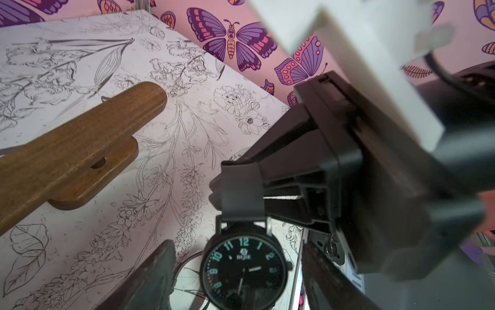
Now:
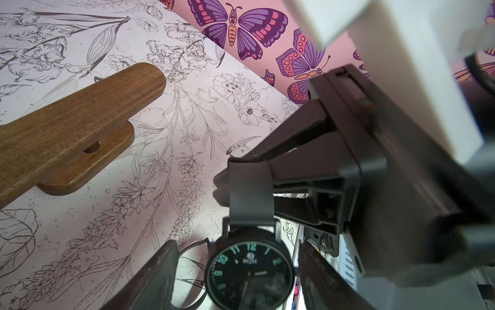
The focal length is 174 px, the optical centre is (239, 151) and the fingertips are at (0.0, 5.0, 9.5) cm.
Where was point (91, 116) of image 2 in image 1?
[97, 134]
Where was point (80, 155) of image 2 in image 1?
[87, 171]
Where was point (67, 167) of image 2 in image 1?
[76, 183]
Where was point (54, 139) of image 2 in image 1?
[63, 158]
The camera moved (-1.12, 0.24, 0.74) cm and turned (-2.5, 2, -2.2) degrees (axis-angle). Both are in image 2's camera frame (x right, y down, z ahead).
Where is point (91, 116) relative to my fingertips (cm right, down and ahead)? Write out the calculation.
Match in image 1: (97, 134)
Lens distortion: small
Without the rotation = (97, 134) rotated by (2.5, -2, 2.2) degrees = (87, 120)
Shift in x = 87 - 91 = -4 px, too small to triangulate
Estimated depth: about 19.6 cm
Right of the camera: about -16.6 cm
Down from the camera: about -3.7 cm
Offset = (right, down, depth) - fingertips = (-16.6, -3.7, 19.6) - (0.0, 5.0, 9.5) = (-16.6, -8.7, 10.1) cm
Would closing now pinch that exact spot? no
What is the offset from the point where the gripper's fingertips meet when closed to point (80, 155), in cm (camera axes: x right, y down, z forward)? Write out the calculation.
Match in image 1: (87, 171)
Lens distortion: small
Without the rotation = (87, 171) rotated by (2.5, -2, 2.2) degrees = (76, 158)
Shift in x = 76 - 80 = -4 px, too small to triangulate
Estimated depth: about 22.6 cm
Right of the camera = (x - centre x) * depth / focal length = (80 - 239) * 22.6 / 174 = -20.7 cm
Down from the camera = (y - centre y) * depth / focal length = (155 - 151) * 22.6 / 174 = 0.5 cm
Offset = (right, down, depth) - fingertips = (-20.7, 0.5, 22.6) - (0.0, 5.0, 9.5) = (-20.7, -4.5, 13.1) cm
Would closing now pinch that exact spot? no
